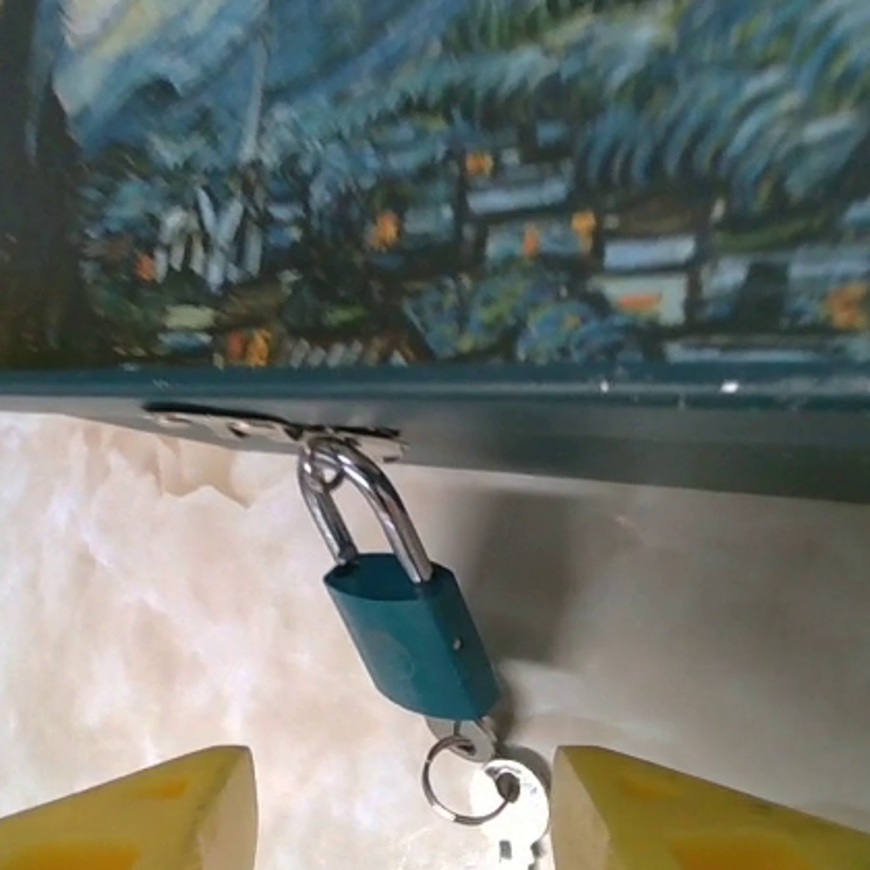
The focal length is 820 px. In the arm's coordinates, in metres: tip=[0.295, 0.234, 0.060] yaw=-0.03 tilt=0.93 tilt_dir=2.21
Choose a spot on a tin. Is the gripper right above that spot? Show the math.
Tin: pixel (566, 201)
Going straight down, the gripper lands at: (598, 752)
Error right in the picture ≈ 0.038 m, after correcting for the viewing angle (in raw pixels, the point is left of the landing spot)
Error up in the picture ≈ 0.046 m
Picture right, in the arm's axes = (cos(yaw), sin(yaw)) = (cos(-0.03), sin(-0.03)) = (1.000, -0.030)
Picture up, in the arm's axes = (-sin(yaw), cos(yaw)) = (0.030, 1.000)
Move = error right × picture right + error up × picture up = 0.038 × (1.000, -0.030) + 0.046 × (0.030, 1.000) = (0.039, 0.045) m
Goal = tip + move = (0.295, 0.234) + (0.039, 0.045) = (0.334, 0.279) m
Length of the move = √(0.039² + 0.045²) = 0.060 m
Lined up (within 0.02 m)? 0.060 ≥ 0.02, so no
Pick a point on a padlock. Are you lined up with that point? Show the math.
Padlock: pixel (411, 632)
Going straight down, the gripper lands at: (598, 752)
Error right in the picture ≈ -0.015 m
Error up in the picture ≈ 0.019 m
Picture right, in the arm's axes = (cos(yaw), sin(yaw)) = (cos(-0.03), sin(-0.03)) = (1.000, -0.030)
Picture up, in the arm's axes = (-sin(yaw), cos(yaw)) = (0.030, 1.000)
Move = error right × picture right + error up × picture up = -0.015 × (1.000, -0.030) + 0.019 × (0.030, 1.000) = (-0.014, 0.019) m
Goal = tip + move = (0.295, 0.234) + (-0.014, 0.019) = (0.281, 0.253) m
Length of the move = √((-0.014)² + 0.019²) = 0.024 m
Lined up (within 0.02 m)? 0.024 ≥ 0.02, so no
